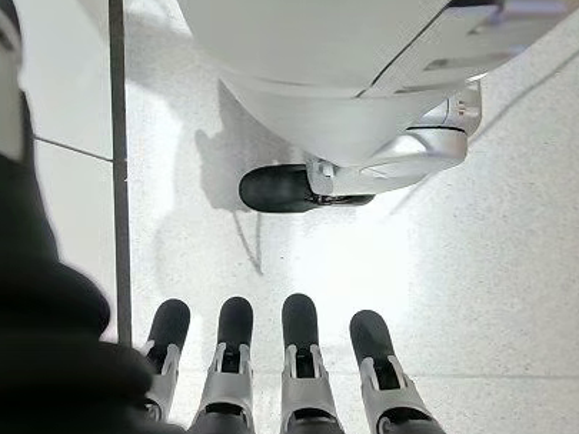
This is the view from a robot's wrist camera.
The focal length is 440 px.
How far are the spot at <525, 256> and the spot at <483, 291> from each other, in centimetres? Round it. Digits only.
7
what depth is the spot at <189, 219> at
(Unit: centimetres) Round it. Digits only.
61
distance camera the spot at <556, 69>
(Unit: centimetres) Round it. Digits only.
62
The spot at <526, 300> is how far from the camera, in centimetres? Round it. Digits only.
63
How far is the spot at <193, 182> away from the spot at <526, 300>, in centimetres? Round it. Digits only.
47
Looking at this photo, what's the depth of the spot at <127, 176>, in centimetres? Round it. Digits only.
61
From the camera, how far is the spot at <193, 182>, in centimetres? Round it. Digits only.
61
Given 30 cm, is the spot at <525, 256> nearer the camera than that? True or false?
false
